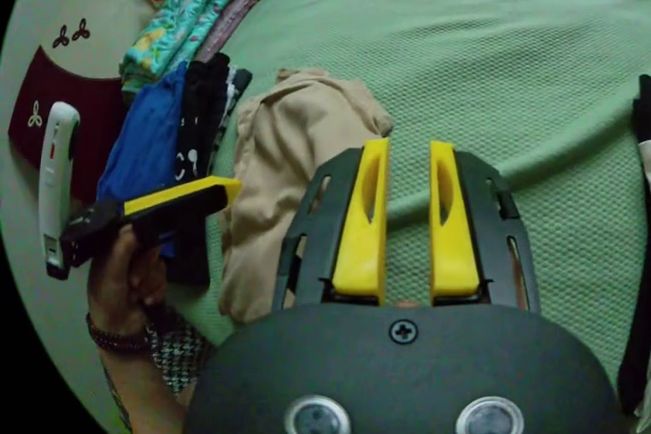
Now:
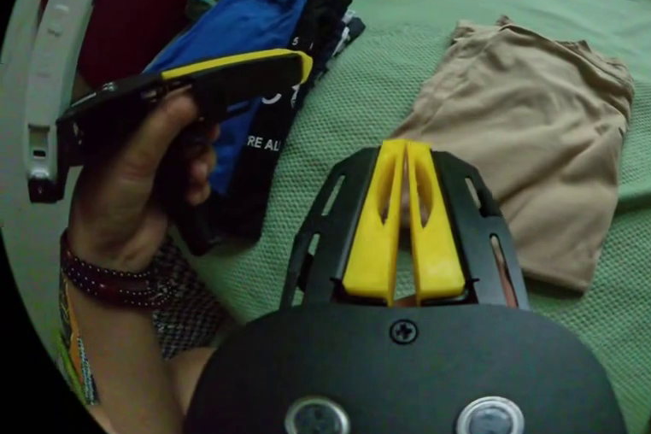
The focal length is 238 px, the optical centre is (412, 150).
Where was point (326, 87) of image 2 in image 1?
[227, 145]
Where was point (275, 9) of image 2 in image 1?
[169, 95]
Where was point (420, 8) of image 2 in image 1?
[299, 34]
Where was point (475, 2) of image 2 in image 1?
[350, 8]
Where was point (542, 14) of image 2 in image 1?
out of view
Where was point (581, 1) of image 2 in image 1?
out of view
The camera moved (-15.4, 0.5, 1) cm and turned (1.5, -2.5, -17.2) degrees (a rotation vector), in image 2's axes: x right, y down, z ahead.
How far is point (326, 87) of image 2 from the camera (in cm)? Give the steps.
In image 1: (227, 145)
Lens distortion: too large to triangulate
Estimated depth ≈ 33.9 cm
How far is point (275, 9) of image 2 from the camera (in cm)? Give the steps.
In image 1: (169, 95)
Lens distortion: too large to triangulate
Estimated depth ≈ 28.8 cm
